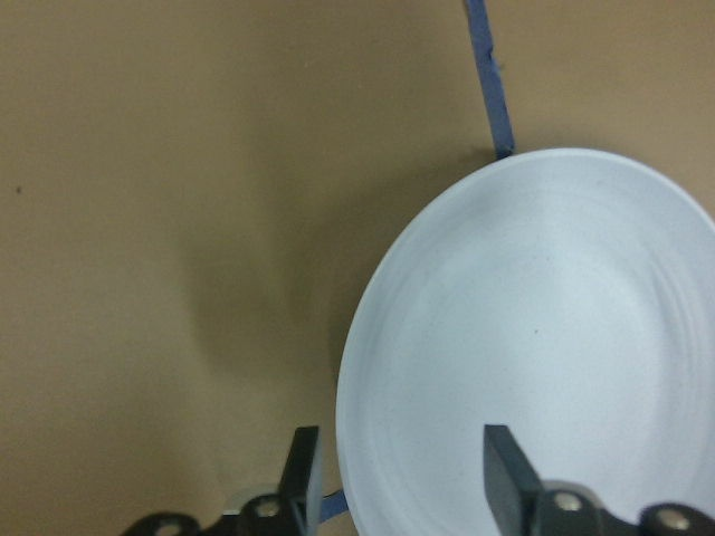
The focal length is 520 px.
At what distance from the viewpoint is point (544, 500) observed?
107 millimetres

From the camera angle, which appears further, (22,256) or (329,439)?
(329,439)

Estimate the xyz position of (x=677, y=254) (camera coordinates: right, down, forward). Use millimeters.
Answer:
(142, -6, 237)

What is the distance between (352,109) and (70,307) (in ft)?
0.414

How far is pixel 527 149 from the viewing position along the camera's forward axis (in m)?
0.226

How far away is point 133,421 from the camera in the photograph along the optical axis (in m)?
0.197

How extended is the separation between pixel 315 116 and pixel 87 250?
0.314ft

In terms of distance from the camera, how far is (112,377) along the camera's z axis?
0.632 ft

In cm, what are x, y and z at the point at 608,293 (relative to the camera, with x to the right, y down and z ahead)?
(11.2, 1.2, 24.3)

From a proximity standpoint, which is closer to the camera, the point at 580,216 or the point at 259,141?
the point at 259,141

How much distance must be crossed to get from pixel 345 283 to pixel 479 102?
0.306ft

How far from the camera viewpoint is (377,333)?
21.1 centimetres

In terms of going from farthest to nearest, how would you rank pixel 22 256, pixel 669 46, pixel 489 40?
pixel 669 46 → pixel 489 40 → pixel 22 256

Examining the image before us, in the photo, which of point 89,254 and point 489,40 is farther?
point 489,40

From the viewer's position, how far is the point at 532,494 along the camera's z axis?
11.1 centimetres

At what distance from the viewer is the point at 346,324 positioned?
0.215m

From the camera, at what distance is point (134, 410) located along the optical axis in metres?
0.197

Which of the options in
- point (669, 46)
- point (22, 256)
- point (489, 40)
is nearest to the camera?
point (22, 256)

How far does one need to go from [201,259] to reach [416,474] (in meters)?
0.129

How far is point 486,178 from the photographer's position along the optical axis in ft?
0.694

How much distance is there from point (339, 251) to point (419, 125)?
61 millimetres

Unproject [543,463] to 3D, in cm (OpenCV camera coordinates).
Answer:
(8.3, 9.3, 24.6)

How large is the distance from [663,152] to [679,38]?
0.170 ft
